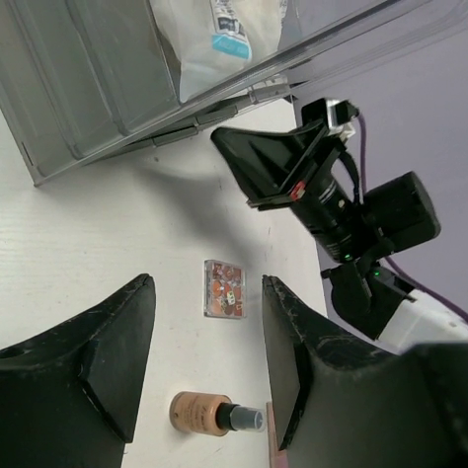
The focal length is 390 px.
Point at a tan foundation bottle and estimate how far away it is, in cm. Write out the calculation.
Pixel: (207, 414)
Edge pixels: (215, 435), (219, 395)
Span in pixels = √((219 - 215)² + (435 - 395)²) = 40 px
Actual span ≈ 3.5 cm
Distance from the camera = focal length × actual span / span in pixels = 390 × 3.5 / 40 = 34.1 cm
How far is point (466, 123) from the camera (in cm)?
63.1
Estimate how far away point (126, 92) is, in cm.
22.9
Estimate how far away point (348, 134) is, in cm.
40.8
